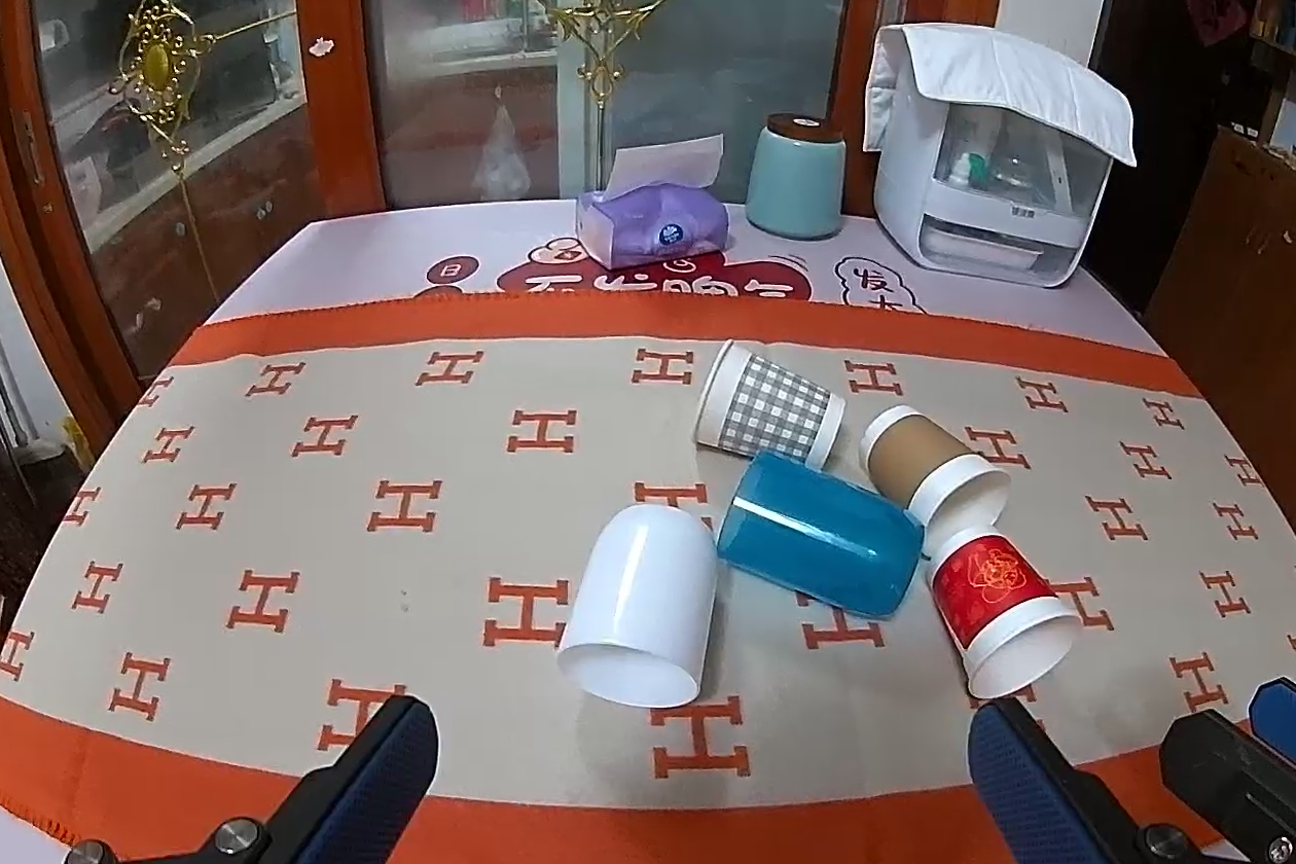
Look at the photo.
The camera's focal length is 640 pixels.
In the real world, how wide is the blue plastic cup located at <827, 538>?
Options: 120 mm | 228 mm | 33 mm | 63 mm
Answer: 63 mm
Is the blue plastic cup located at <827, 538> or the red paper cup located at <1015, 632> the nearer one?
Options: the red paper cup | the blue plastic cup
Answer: the red paper cup
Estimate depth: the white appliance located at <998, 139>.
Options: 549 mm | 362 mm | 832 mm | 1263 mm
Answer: 549 mm
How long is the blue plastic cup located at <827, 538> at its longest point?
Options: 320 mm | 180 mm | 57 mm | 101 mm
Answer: 101 mm
